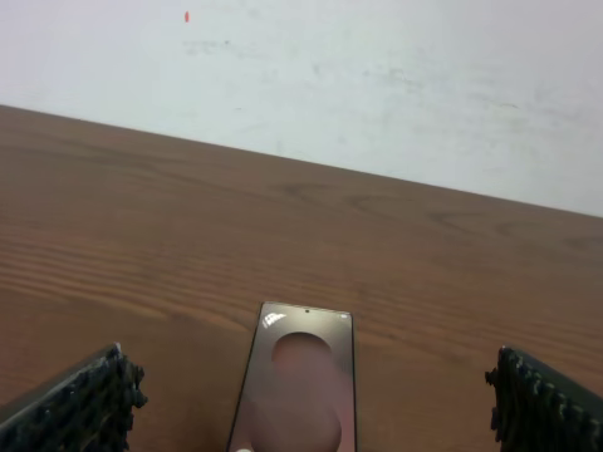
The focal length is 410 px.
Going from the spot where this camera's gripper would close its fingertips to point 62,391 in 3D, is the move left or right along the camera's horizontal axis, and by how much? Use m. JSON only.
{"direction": "left", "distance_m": 0.046}

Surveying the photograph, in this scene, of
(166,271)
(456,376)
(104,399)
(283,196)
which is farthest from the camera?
(283,196)

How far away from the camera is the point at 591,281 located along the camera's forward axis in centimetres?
45.3

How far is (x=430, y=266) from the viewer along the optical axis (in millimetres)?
430

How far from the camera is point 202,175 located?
523mm

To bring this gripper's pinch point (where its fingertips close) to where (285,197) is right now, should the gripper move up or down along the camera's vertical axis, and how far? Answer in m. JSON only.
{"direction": "up", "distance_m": 0.069}

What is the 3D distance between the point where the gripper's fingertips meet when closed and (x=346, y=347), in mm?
236

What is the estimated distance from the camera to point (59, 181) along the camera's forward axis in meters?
0.46

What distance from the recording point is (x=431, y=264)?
1.427ft

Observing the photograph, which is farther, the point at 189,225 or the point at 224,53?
the point at 224,53

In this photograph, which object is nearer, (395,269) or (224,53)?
(395,269)

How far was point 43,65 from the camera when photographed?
1.859 ft

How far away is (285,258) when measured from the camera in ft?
1.33

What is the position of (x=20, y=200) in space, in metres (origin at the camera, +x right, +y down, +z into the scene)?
(-0.278, -0.026, 0.417)

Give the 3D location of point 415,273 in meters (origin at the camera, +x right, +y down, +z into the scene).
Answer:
(0.118, 0.049, 0.417)

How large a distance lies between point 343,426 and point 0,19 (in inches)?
25.01

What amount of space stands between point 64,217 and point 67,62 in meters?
0.28

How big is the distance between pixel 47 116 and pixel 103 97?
0.09 m

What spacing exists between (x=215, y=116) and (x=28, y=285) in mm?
337

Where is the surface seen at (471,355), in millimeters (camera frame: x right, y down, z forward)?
(142, 108, 331)

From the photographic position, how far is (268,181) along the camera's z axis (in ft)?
1.75

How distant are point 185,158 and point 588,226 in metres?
0.59

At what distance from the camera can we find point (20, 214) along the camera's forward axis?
0.40 meters

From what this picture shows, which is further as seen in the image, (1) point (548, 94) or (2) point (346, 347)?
(1) point (548, 94)

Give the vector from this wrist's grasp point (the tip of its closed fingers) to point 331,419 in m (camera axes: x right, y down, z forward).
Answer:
(0.015, 0.094, 0.172)

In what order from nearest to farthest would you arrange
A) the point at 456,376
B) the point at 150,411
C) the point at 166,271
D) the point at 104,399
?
the point at 104,399 → the point at 150,411 → the point at 456,376 → the point at 166,271

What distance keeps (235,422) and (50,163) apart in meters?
0.39
